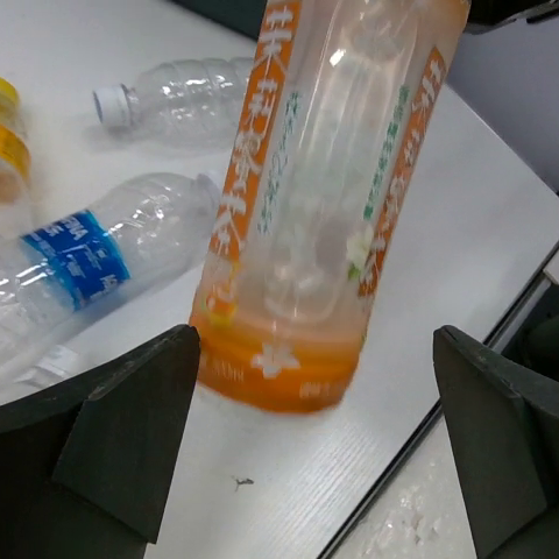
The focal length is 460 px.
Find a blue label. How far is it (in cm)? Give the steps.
Pixel: (82, 255)
Edge pixels: (54, 222), (107, 292)
Size in the image = √((107 - 54)² + (292 - 222)²) = 88 px
Actual size ≈ 5.3 cm
Depth = focal length · actual size / size in the image = 460 · 5.3 / 88 = 27.7 cm
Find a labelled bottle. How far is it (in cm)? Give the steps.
Pixel: (183, 104)
Edge pixels: (172, 62), (172, 144)
Size in the image = 144 - 62 = 82 px
Actual size ≈ 6.8 cm
Depth = focal length · actual size / size in the image = 460 · 6.8 / 82 = 38.1 cm
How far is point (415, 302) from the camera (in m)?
0.435
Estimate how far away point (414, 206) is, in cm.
49.3
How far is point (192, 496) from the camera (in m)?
0.293
